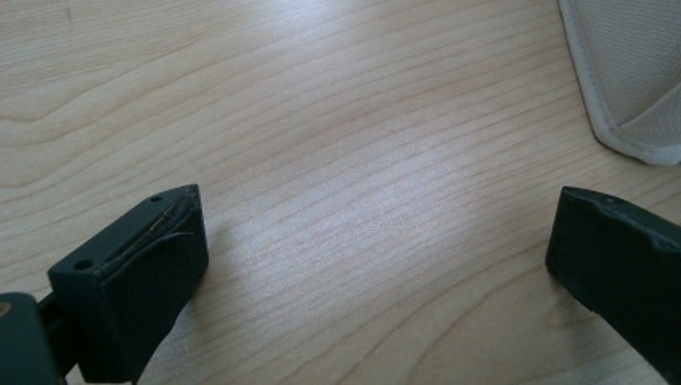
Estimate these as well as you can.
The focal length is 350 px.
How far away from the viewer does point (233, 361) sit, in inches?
Point (233, 361) sits about 3 inches away.
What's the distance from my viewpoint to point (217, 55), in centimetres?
I'd say 13 centimetres.
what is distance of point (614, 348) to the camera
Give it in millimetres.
86 millimetres, roughly.
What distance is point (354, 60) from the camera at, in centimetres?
Close to 12 centimetres.
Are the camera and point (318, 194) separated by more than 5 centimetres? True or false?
true
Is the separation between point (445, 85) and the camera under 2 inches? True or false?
false
